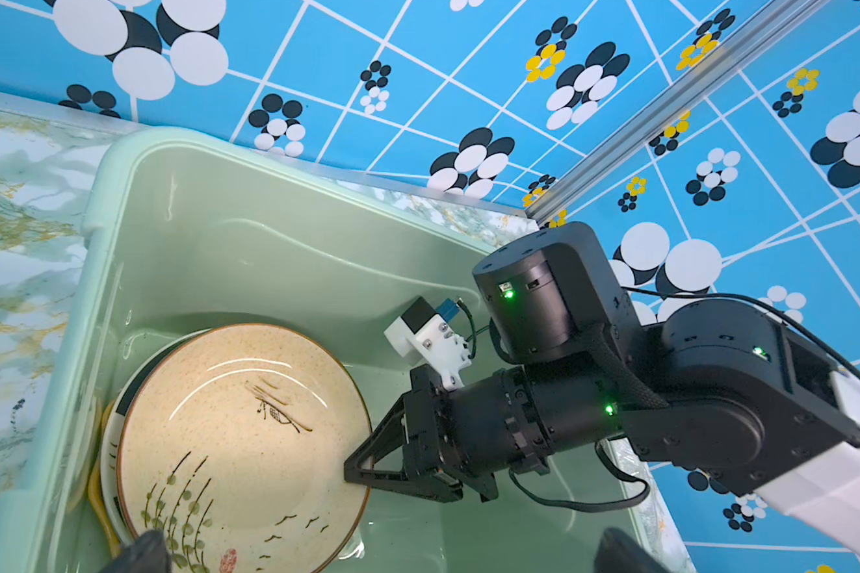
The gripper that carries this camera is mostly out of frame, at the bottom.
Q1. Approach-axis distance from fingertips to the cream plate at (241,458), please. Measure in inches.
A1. 7.2 inches

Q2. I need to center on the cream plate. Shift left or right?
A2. left

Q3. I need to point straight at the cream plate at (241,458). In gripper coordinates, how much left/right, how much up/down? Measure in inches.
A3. 3.9 inches to the left, then 6.2 inches down

